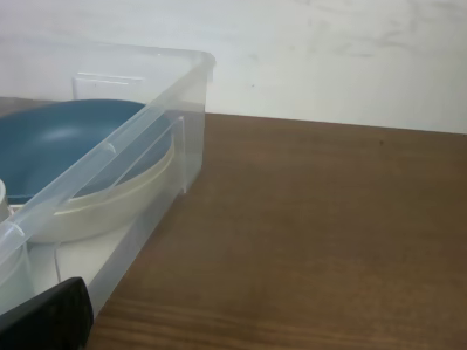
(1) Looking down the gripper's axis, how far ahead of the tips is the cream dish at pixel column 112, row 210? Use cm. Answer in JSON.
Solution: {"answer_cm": 17.8}
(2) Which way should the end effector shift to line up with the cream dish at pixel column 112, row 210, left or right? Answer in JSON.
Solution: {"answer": "left"}
